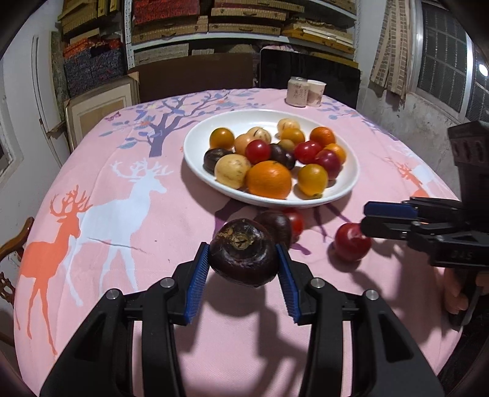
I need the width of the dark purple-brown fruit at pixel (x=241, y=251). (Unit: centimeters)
About 4.4 centimeters.
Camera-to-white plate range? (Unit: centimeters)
About 33.2 centimeters.
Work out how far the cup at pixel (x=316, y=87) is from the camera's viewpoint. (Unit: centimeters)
About 47.5 centimeters.
